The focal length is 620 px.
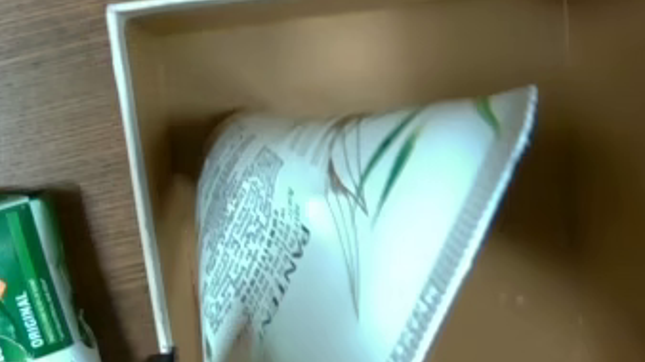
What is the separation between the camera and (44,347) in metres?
0.242

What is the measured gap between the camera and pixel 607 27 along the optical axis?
255mm

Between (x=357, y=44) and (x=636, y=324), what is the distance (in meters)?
0.163

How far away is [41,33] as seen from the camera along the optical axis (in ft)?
0.816

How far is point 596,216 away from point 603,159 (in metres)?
0.028

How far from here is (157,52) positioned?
0.245 m

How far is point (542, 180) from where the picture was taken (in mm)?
293

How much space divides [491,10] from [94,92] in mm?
175

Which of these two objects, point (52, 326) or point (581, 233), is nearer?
point (52, 326)

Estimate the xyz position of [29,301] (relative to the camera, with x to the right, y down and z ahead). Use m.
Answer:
(-0.117, 0.048, 0.238)

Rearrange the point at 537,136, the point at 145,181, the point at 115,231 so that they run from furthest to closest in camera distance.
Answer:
the point at 537,136, the point at 115,231, the point at 145,181

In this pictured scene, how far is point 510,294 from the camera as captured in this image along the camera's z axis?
0.301 meters

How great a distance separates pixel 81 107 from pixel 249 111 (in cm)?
7.2

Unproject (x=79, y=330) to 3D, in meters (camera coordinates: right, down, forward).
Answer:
(-0.102, 0.062, 0.251)

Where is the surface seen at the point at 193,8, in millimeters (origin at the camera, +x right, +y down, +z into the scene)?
(-36, -49, 171)

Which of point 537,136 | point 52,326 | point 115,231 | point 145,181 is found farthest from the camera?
point 537,136

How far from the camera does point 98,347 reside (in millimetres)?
276

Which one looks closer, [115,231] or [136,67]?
[136,67]

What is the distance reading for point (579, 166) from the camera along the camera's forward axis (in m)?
0.291

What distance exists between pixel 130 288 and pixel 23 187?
0.065m

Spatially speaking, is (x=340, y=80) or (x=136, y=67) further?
(x=340, y=80)

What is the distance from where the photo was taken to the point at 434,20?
10.70 inches

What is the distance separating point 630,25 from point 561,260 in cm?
11.3
